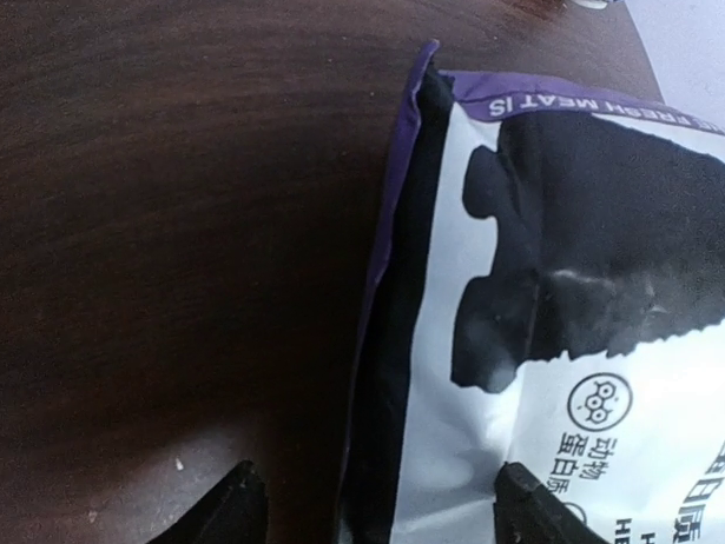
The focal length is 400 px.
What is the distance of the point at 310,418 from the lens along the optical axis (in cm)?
14.3

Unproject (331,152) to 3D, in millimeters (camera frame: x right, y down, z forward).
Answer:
(-13, -49, 157)

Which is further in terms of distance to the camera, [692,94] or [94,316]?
[692,94]

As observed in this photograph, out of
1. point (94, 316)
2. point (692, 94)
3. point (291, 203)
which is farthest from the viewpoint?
point (692, 94)

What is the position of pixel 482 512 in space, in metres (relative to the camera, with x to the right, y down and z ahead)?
(0.033, 0.067, 0.092)

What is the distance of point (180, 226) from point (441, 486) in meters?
0.12

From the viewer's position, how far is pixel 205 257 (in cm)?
12.8

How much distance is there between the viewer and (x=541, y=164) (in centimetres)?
10.2

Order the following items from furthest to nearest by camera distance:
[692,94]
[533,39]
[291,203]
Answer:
1. [692,94]
2. [533,39]
3. [291,203]

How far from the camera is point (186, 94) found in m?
0.13

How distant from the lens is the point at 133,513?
10.4 centimetres

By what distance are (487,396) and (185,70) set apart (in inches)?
5.88

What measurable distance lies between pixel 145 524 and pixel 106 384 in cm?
5.2

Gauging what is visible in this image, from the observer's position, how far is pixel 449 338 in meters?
0.10

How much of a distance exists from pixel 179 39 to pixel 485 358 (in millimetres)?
155

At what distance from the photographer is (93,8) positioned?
0.348 feet

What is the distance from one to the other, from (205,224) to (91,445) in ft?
0.28

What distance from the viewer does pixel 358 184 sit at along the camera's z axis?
16.3 centimetres

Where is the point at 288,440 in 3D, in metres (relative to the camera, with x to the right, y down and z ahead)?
(-0.028, 0.063, 0.138)

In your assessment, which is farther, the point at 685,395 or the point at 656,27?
the point at 656,27

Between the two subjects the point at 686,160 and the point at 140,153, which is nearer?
the point at 686,160

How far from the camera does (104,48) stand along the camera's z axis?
0.11m

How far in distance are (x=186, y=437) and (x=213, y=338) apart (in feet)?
0.12
